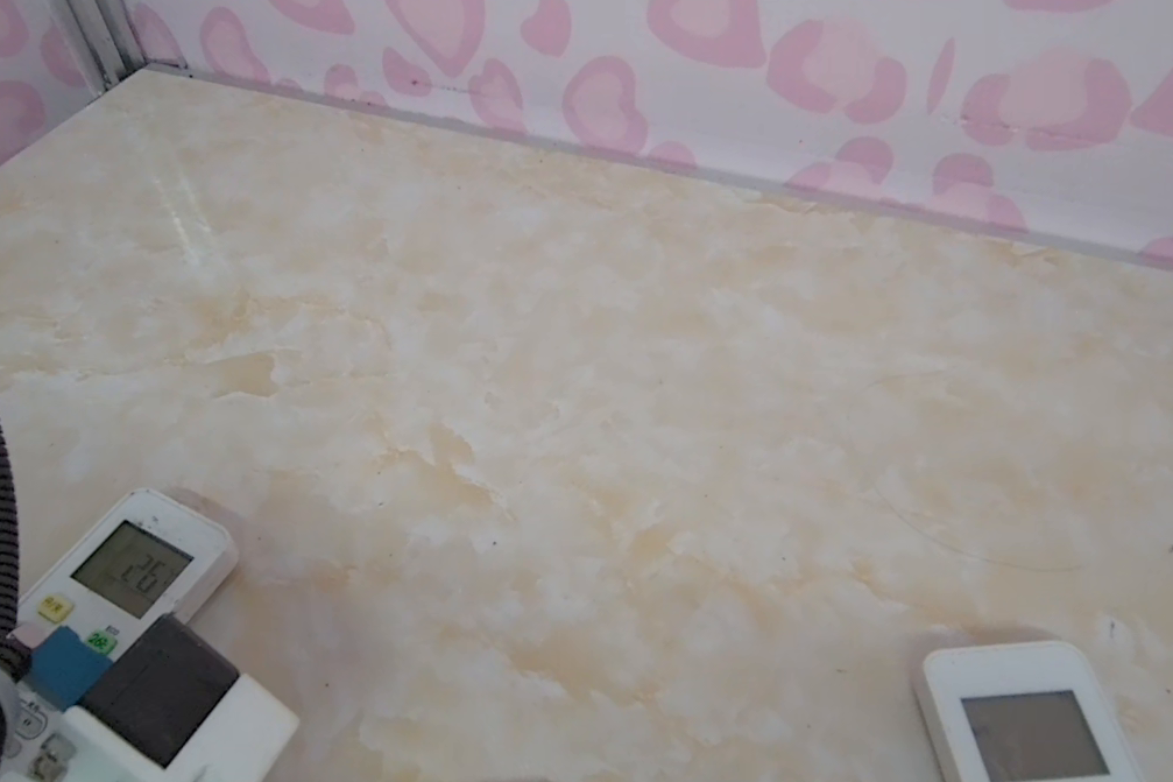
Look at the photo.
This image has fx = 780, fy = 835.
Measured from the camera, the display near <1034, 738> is 244 mm away.
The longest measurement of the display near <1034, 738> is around 37 mm.
